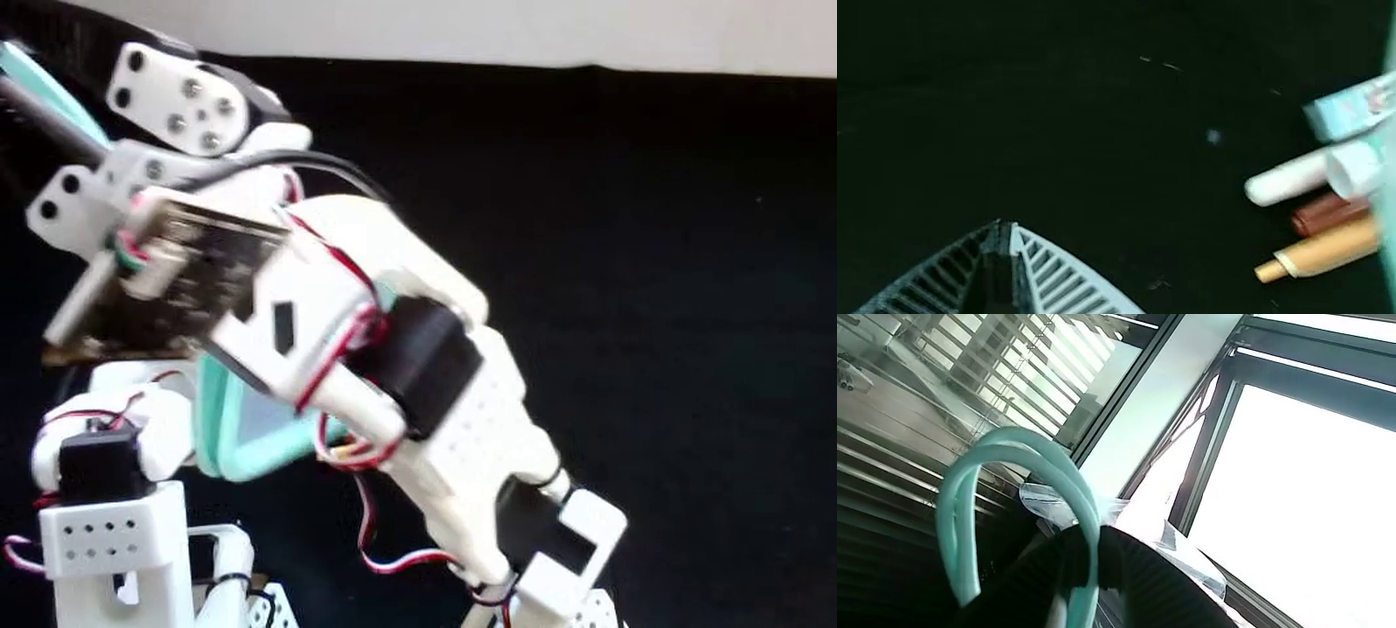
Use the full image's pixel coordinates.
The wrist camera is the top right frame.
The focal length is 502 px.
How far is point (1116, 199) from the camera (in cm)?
23.0
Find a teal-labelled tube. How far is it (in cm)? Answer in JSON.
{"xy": [1352, 106], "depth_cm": 20.7}
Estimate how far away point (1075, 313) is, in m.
0.098
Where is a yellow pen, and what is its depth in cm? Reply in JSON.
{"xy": [1321, 248], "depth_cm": 20.5}
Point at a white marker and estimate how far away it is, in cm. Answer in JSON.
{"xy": [1298, 177], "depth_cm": 20.9}
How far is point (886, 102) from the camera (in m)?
0.263
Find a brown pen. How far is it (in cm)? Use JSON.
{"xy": [1330, 214], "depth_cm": 20.5}
